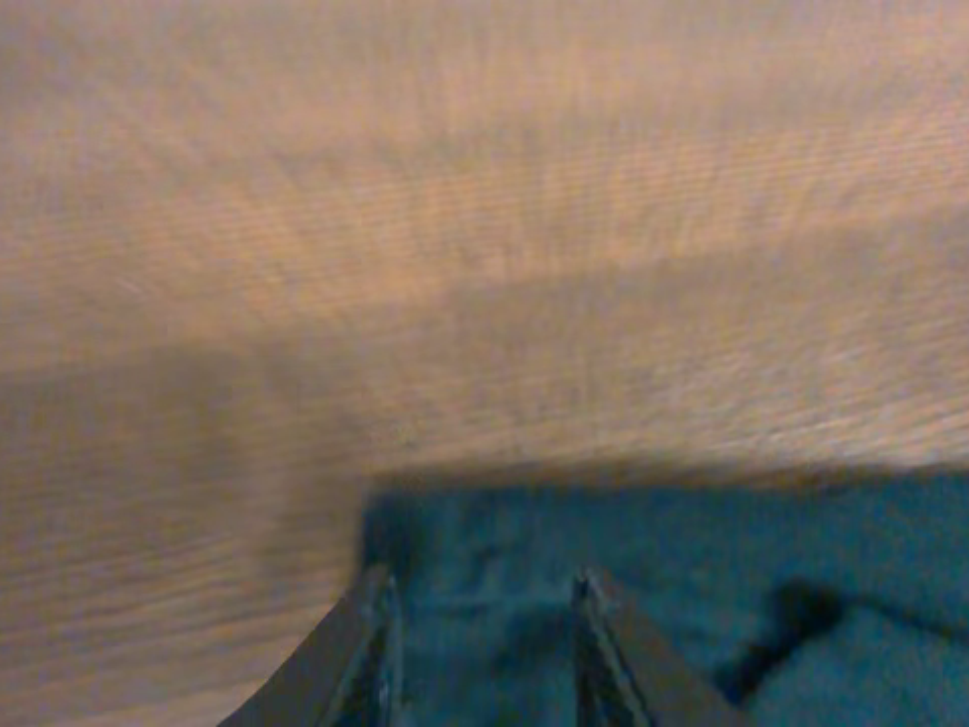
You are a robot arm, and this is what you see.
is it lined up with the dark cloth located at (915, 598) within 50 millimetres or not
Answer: no
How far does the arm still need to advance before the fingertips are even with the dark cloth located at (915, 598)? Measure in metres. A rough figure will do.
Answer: It's 0.03 metres.
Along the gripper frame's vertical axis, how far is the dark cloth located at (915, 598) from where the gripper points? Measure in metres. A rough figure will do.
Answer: Go 0.03 metres down.
